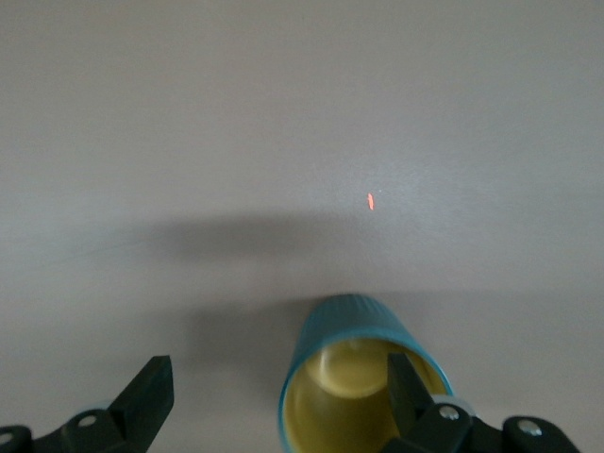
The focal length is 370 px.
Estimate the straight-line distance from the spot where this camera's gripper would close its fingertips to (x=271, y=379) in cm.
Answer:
10.8

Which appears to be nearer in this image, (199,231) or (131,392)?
(131,392)

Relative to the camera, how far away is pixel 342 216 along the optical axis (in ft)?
0.839

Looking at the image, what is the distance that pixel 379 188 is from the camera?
0.254 metres

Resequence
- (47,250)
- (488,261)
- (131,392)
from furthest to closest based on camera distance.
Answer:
1. (47,250)
2. (488,261)
3. (131,392)

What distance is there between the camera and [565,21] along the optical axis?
9.68 inches

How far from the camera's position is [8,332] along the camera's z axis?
0.272 m

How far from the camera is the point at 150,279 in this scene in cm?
26.5

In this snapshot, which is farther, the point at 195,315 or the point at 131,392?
the point at 195,315

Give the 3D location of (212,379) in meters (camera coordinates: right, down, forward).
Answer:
(-0.066, 0.109, 0.262)

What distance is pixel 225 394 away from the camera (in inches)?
10.28

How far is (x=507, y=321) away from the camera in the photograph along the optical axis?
0.248 m

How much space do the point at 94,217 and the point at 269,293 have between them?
14.1 cm

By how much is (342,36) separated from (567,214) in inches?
7.79

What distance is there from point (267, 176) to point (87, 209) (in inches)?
5.38

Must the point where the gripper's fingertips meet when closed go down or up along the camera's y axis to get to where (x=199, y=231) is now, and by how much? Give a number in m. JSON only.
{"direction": "up", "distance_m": 0.057}

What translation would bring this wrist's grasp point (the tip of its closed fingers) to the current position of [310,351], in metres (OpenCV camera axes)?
(0.014, 0.003, 0.021)

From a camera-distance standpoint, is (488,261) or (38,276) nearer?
(488,261)

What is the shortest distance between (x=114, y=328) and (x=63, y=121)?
0.520 ft

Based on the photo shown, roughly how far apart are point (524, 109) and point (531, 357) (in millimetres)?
169

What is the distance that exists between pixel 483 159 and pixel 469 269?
0.251ft

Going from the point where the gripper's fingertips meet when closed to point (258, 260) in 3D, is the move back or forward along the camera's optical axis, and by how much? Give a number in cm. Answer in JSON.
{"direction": "forward", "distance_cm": 9.6}

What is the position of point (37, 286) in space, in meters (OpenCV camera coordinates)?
(-0.200, 0.044, 0.270)

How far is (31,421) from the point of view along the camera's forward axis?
0.886 ft

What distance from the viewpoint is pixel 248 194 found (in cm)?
26.0

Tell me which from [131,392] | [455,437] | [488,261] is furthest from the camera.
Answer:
[488,261]

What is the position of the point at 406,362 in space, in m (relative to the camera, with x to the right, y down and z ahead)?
(0.038, 0.051, 0.137)
